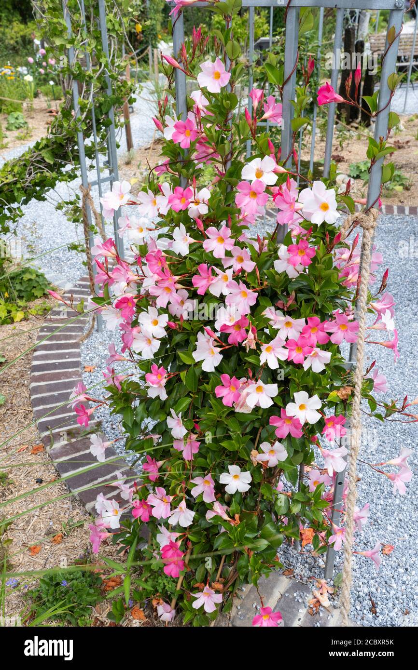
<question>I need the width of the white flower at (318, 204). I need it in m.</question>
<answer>0.07 m</answer>
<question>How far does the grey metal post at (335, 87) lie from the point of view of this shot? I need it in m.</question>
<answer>1.70 m</answer>
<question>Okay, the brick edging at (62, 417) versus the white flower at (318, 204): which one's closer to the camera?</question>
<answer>the white flower</answer>
